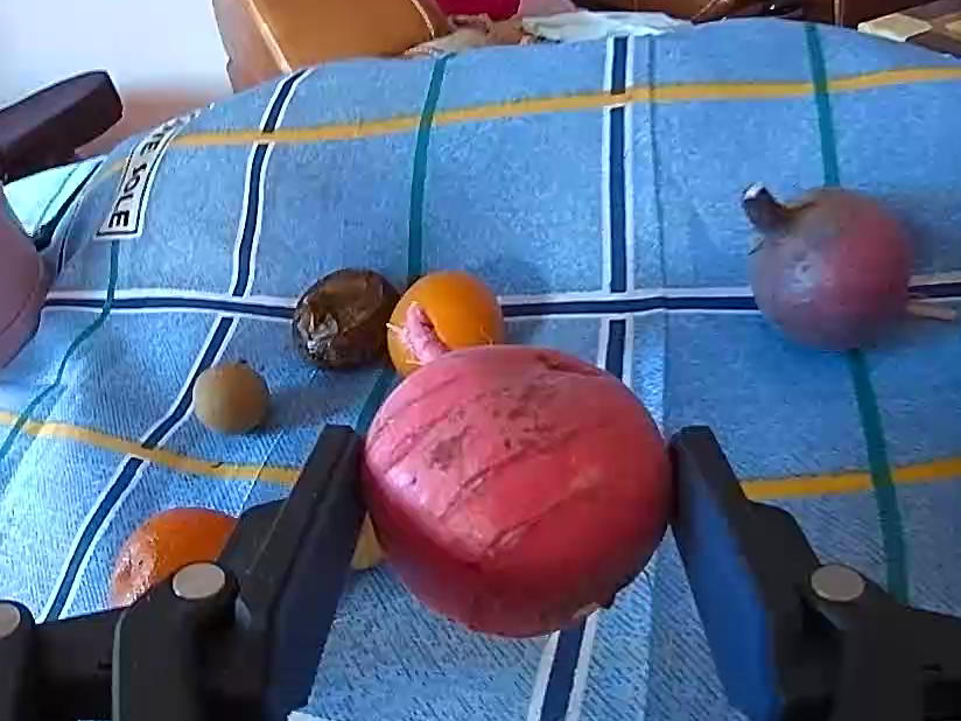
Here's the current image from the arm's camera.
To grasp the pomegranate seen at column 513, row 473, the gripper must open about 4.5 cm.
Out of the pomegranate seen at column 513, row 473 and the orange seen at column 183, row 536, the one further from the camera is the orange.
